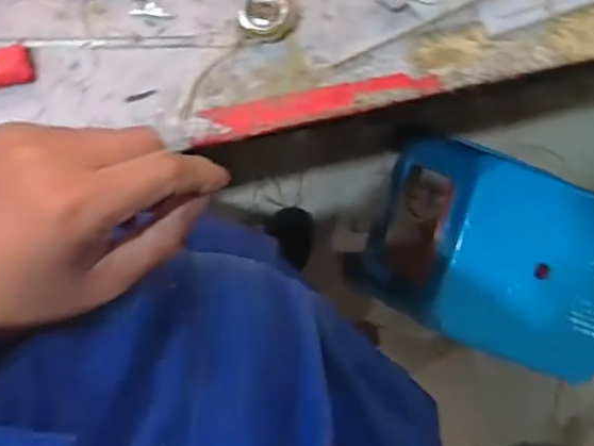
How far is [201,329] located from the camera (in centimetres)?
33.8

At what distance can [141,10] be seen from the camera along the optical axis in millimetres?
658

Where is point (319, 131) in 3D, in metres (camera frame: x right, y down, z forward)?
(0.048, -0.190, 1.315)

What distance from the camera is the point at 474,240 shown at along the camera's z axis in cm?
94.5

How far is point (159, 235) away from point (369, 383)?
5.52 inches

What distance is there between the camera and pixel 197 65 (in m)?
0.664

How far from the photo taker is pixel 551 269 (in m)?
0.939

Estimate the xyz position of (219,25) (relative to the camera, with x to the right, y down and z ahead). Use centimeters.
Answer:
(-8.1, -21.0, 66.9)

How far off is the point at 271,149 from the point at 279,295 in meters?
0.975

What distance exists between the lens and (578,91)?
135.7 centimetres

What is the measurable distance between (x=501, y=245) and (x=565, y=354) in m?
0.175

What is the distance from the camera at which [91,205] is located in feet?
0.904

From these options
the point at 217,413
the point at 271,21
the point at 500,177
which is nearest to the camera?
the point at 217,413

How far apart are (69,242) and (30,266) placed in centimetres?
1.8

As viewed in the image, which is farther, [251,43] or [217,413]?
[251,43]

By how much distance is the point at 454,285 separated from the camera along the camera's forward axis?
965mm

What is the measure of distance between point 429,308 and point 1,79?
653 mm

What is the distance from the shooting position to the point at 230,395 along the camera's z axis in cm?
29.6

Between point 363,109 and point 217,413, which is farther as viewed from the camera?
point 363,109

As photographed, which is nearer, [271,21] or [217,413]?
[217,413]

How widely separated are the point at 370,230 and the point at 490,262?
16.25 inches

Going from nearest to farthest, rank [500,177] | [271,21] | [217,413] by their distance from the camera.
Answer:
[217,413], [271,21], [500,177]

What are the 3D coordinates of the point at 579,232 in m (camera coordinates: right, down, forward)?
(0.400, 0.010, 0.926)
